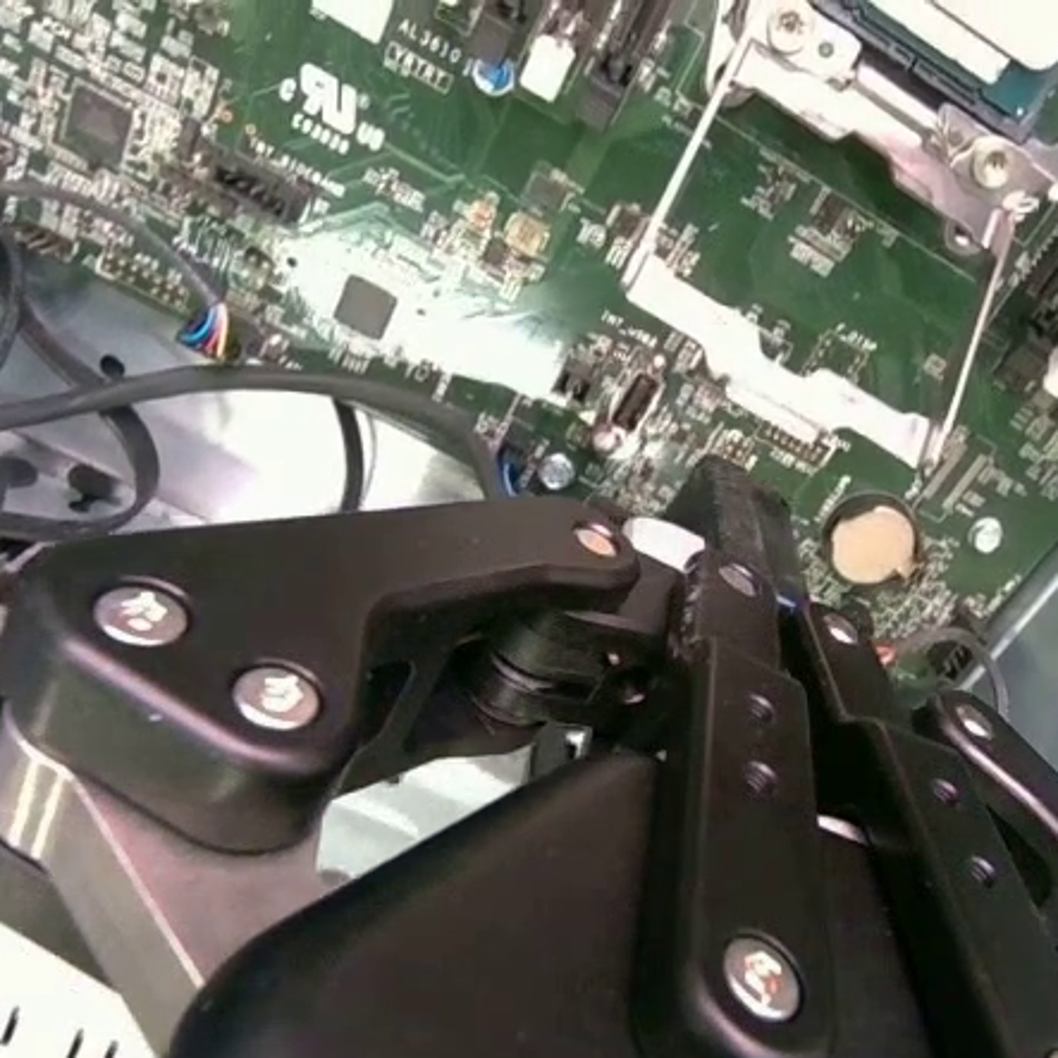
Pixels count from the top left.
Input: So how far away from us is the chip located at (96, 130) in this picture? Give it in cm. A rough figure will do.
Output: 19 centimetres
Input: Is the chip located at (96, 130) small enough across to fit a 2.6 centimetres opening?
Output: yes
